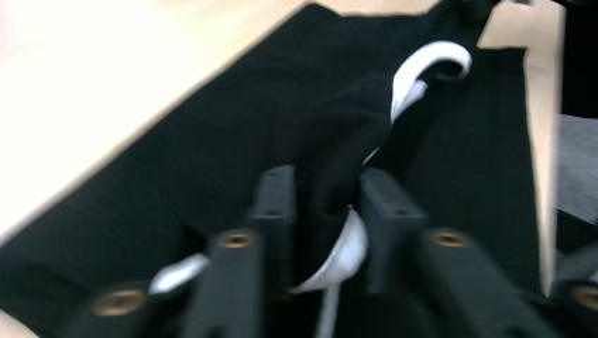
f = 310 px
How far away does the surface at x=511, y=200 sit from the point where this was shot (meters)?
0.183 meters
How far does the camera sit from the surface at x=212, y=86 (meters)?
0.239 meters
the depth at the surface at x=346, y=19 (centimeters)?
31.0 centimeters
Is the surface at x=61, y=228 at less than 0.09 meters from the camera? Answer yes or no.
No
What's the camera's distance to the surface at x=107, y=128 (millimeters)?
216 millimeters
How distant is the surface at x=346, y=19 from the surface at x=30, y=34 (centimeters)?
31.5 centimeters
